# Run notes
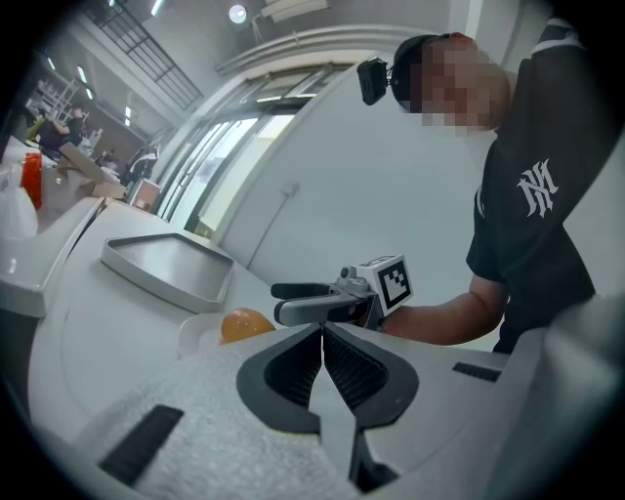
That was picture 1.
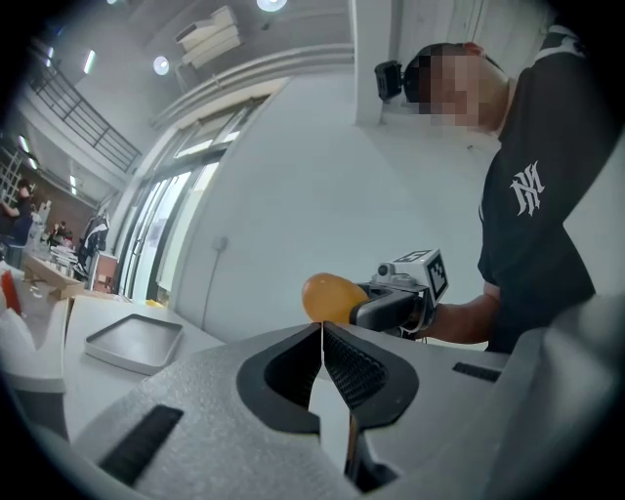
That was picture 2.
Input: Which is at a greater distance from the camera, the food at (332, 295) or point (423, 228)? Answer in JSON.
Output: {"result": "point (423, 228)"}
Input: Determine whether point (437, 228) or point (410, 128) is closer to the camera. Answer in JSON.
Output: {"result": "point (437, 228)"}
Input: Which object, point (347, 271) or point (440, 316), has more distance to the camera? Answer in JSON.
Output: {"result": "point (347, 271)"}
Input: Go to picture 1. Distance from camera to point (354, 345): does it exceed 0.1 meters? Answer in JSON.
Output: {"result": false}
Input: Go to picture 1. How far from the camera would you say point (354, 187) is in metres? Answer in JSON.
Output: {"result_m": 0.762}
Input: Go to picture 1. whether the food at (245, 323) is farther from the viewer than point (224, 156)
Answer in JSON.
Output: {"result": false}
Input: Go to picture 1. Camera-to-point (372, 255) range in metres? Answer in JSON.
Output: {"result_m": 0.670}
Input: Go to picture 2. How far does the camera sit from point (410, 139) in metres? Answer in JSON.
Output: {"result_m": 0.910}
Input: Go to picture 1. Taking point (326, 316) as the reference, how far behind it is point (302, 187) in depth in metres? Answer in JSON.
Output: {"result_m": 0.690}
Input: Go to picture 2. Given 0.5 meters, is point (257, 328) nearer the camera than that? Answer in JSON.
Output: {"result": false}
